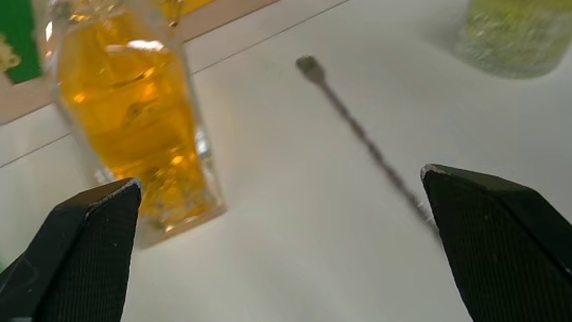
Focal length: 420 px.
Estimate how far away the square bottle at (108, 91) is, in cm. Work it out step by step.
Real size ≈ 5.5 cm
Opposite edges: (58, 107), (187, 68)
Size in the image = √((187 − 58)² + (107 − 68)²) = 135 px
Depth = focal length × real size ÷ size in the image = 420 × 5.5 ÷ 135 = 17.1 cm
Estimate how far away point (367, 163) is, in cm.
25.4
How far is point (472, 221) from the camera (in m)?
0.082
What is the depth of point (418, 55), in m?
0.317
